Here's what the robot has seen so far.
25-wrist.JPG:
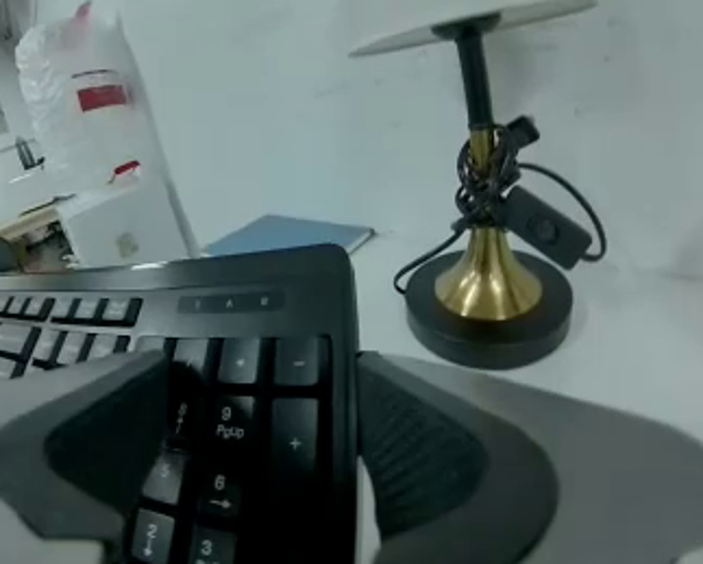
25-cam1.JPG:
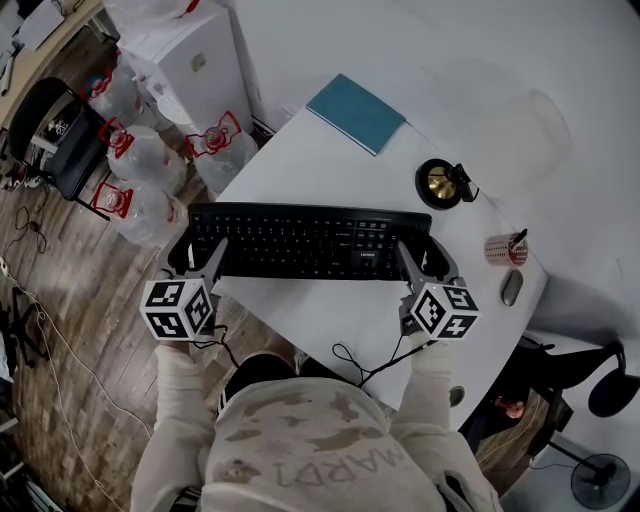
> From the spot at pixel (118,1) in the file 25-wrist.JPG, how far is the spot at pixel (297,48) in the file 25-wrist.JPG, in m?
0.664 m
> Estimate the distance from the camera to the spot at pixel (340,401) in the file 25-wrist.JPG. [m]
0.111 m
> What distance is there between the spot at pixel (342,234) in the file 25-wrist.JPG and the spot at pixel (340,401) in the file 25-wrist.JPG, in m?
0.337 m
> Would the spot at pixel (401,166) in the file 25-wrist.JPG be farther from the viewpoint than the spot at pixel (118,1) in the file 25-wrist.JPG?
nope
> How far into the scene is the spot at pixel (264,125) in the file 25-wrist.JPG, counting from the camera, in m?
0.446 m
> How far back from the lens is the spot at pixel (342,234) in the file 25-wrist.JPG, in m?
0.432 m
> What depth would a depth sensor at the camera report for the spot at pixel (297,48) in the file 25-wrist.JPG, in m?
0.339 m
